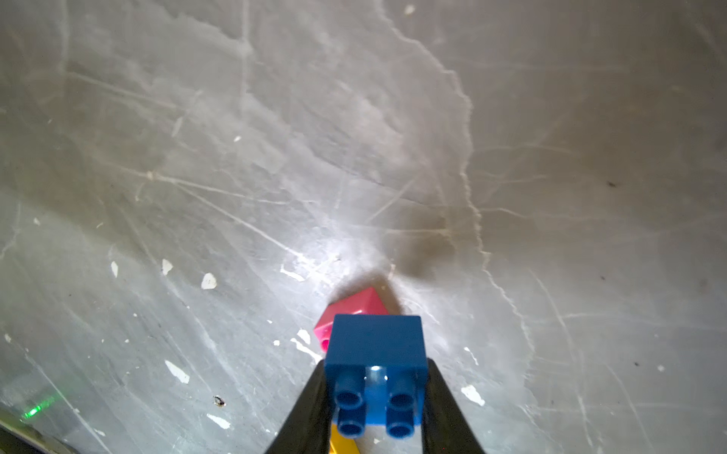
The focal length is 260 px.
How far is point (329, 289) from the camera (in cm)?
14.3
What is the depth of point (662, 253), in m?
0.11
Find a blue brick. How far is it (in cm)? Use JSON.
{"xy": [377, 371], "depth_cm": 7.6}
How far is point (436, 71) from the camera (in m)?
0.10
